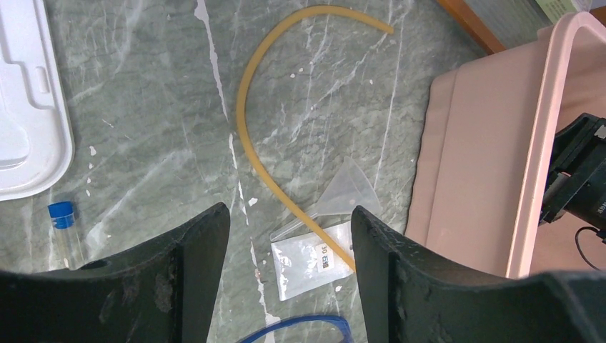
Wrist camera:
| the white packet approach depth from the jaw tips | 4.5 centimeters |
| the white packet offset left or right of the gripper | right: 1.2 centimeters |
